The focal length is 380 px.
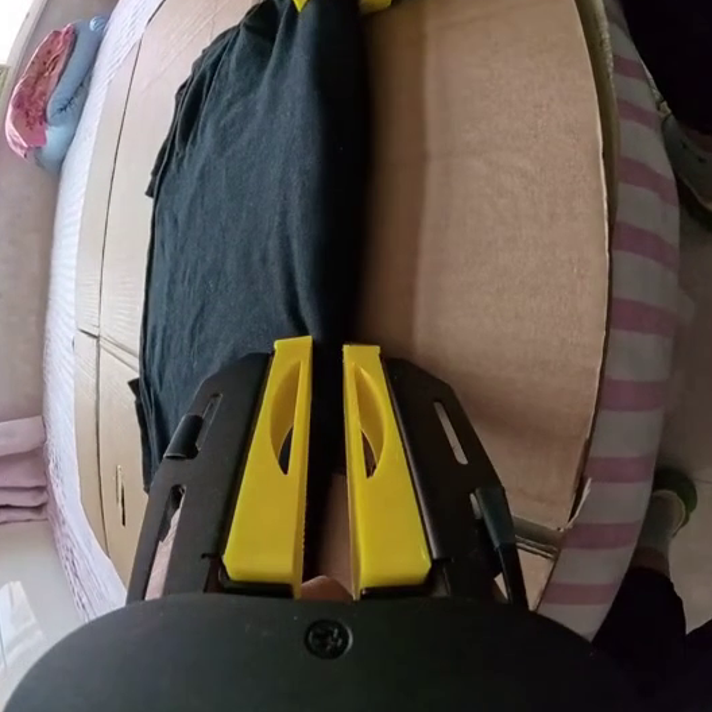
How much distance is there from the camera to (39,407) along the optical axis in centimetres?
254.3

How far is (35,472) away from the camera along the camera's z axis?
2.37m

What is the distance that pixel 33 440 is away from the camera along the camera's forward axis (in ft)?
7.80

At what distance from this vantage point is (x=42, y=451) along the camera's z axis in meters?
2.46

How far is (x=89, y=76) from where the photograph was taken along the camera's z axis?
1745 mm

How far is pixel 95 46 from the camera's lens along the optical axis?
1677 millimetres
